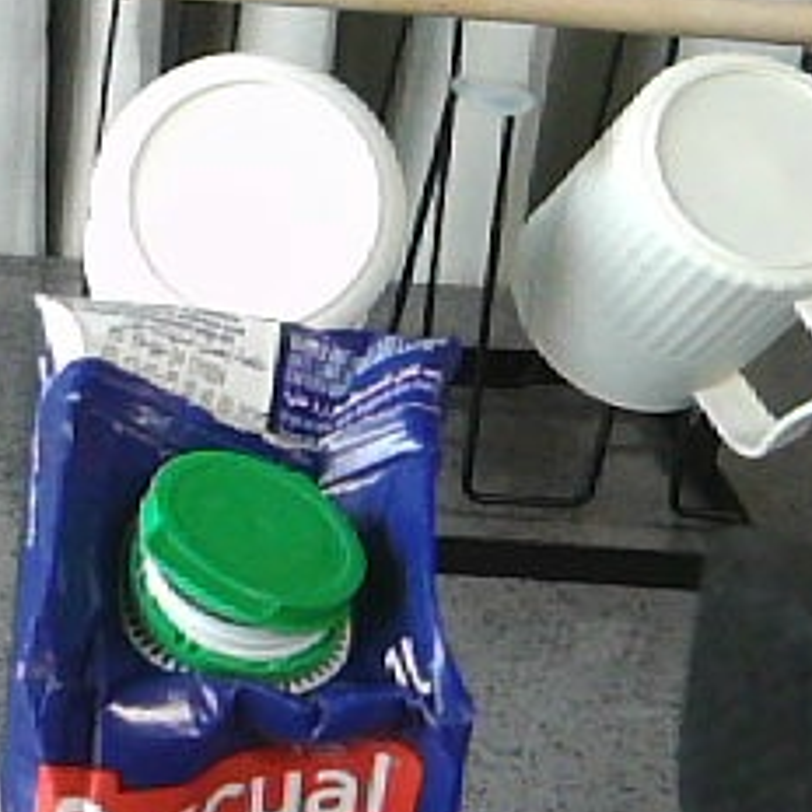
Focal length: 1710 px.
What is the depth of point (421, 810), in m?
0.219
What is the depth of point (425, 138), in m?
0.674
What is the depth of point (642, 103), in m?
0.477
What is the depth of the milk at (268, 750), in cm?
21.3
